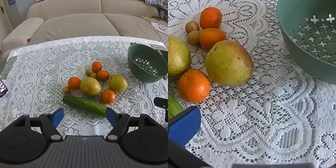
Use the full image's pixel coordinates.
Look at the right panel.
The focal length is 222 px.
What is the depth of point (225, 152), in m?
0.264
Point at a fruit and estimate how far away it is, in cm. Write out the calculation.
Pixel: (229, 62)
Edge pixels: (210, 49), (248, 80)
Apparent span = sqrt((248 - 210)^2 + (80 - 49)^2) = 49 px
Real span: about 6.6 cm
Depth = focal length * real span / apparent span = 222 * 6.6 / 49 = 29.9 cm
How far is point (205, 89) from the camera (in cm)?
29.1
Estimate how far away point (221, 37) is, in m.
0.342
